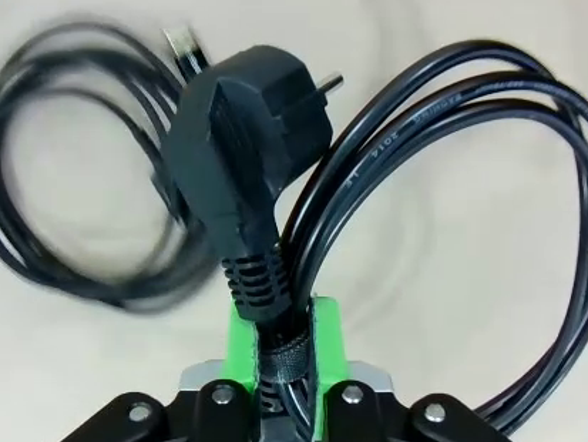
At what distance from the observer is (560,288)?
30.4 centimetres

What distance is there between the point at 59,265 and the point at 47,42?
0.430ft

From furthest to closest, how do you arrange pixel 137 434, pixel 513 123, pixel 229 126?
pixel 513 123 > pixel 229 126 > pixel 137 434

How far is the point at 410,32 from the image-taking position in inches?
9.74

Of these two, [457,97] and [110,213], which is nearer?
[457,97]

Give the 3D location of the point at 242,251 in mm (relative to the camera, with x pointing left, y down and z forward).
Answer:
(13, 8, 127)

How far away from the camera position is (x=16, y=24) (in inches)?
9.31

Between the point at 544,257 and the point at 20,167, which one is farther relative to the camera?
the point at 544,257

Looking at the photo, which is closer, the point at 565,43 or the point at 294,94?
the point at 294,94

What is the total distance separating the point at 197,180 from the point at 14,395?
30.8cm

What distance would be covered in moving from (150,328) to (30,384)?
11.2 cm

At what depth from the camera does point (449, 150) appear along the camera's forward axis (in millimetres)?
270

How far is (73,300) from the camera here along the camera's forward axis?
0.297 m

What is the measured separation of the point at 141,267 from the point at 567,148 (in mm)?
260

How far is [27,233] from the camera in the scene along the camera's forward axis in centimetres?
27.6

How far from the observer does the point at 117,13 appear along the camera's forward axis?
0.239 metres

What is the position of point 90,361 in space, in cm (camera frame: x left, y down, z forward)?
(13.5, 9.3, 31.4)

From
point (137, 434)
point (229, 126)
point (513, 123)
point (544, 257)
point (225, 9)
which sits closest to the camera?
point (137, 434)

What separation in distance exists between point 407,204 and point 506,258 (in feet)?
0.245

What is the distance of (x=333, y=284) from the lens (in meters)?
0.297

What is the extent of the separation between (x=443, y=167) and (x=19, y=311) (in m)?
0.278

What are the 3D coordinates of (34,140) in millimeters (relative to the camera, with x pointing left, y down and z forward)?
(145, -47, 260)

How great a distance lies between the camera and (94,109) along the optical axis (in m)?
0.256
